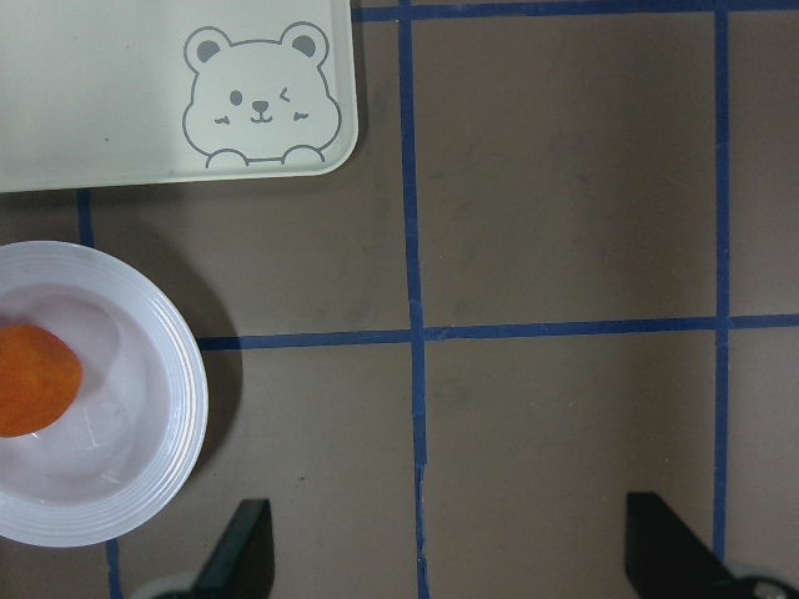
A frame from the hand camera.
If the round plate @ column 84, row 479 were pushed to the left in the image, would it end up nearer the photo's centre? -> no
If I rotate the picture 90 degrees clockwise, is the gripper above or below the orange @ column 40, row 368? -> below
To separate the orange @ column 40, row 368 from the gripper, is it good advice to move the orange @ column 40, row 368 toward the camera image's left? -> yes
